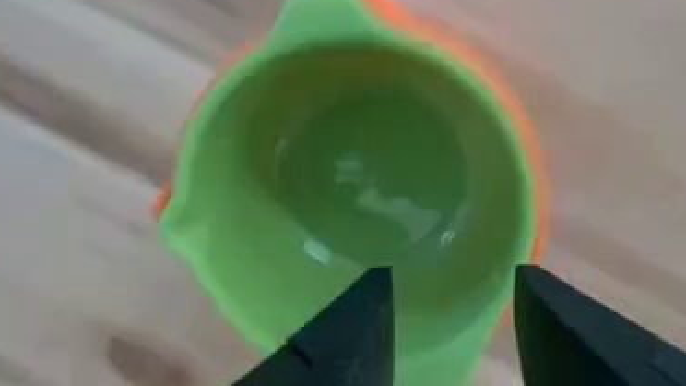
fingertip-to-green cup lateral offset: Left: 0.029 m.
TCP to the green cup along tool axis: 0.075 m.
